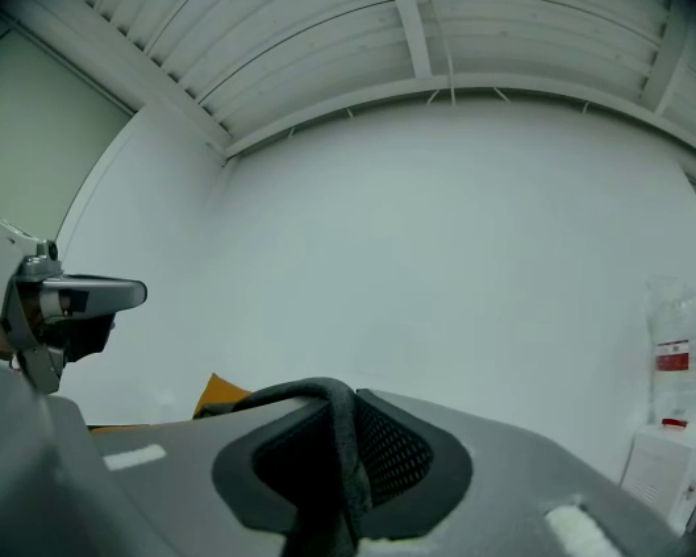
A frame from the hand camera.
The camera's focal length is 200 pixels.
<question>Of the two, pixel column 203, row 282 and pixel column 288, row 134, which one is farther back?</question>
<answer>Looks like pixel column 288, row 134.</answer>
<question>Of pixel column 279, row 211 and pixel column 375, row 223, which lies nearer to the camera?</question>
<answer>That's pixel column 375, row 223.</answer>
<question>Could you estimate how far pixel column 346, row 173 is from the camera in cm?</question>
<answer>Roughly 106.2 centimeters from the viewpoint.</answer>
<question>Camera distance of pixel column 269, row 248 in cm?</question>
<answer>That's 107.8 centimeters.</answer>
